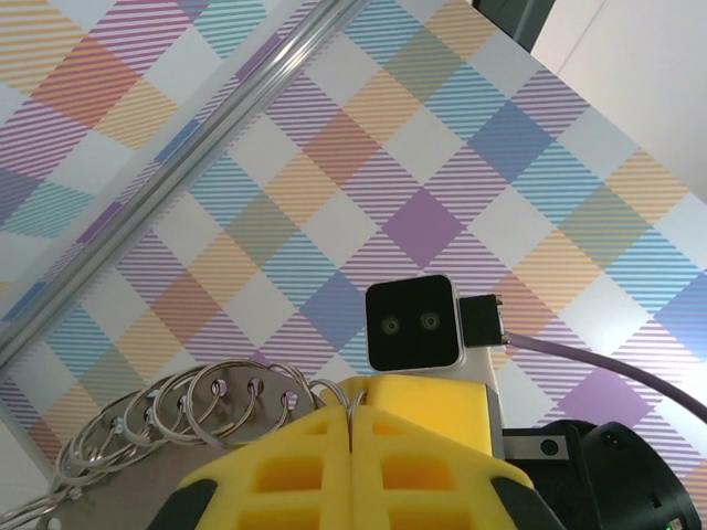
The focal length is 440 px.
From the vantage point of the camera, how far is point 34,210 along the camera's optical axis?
55.4cm

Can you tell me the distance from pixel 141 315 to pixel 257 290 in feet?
0.661

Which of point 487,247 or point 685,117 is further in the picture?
point 685,117

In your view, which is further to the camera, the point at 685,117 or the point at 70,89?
the point at 685,117

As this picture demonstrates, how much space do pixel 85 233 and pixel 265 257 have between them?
280mm

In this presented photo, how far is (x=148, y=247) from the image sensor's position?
706 mm

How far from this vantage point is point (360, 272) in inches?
25.62

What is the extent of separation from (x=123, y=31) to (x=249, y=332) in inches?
16.67

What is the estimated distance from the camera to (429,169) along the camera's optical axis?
64.2cm

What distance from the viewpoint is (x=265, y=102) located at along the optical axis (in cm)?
68.1

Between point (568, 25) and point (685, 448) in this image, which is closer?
point (685, 448)

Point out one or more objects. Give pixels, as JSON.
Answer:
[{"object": "keyring", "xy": [221, 403]}]

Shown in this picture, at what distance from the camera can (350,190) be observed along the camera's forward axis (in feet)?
2.163

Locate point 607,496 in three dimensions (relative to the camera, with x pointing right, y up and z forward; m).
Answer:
(0.116, -0.103, 0.192)

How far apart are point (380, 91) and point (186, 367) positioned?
1.728 ft

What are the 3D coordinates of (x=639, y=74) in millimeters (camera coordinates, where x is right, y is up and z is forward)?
(736, 484, 1082)

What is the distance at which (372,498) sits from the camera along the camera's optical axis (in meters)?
0.059

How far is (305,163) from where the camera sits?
672 millimetres
